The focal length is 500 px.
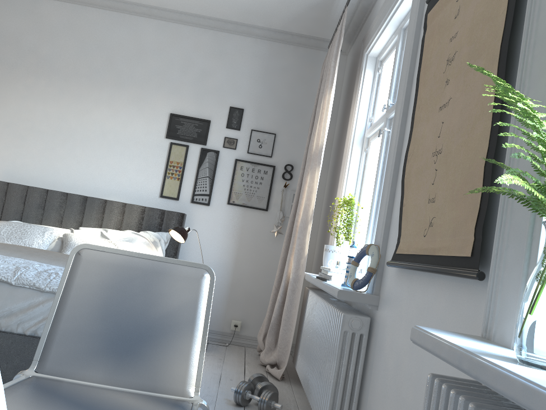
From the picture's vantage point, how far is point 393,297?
6.50ft

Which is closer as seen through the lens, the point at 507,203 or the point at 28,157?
the point at 507,203

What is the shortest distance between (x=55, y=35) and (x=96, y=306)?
388 centimetres

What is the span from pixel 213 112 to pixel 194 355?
3393 mm

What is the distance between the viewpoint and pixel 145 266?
4.65ft

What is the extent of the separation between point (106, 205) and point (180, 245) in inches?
28.0

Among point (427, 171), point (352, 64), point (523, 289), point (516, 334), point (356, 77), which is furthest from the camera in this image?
point (352, 64)

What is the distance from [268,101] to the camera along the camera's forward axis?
4528 mm

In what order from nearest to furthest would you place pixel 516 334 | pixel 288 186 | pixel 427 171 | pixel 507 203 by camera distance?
pixel 516 334 < pixel 507 203 < pixel 427 171 < pixel 288 186

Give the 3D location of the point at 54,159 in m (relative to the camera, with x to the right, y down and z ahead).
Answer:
(-1.93, -0.40, 4.38)

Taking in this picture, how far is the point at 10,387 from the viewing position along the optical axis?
3.81 ft

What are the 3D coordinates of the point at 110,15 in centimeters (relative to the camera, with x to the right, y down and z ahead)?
(-147, -172, 451)

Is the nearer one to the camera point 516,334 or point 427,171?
point 516,334

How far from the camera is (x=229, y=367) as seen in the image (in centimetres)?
351

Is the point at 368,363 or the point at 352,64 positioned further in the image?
the point at 352,64

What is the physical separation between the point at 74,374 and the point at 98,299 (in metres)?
0.20

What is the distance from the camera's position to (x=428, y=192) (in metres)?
1.70

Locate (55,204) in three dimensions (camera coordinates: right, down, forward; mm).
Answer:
(-1845, -7, 4190)

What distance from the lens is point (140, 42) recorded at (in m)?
4.51

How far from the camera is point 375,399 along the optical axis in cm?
198

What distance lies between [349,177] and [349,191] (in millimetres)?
102

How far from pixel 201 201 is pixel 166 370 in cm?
313

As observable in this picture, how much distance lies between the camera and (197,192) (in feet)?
14.5
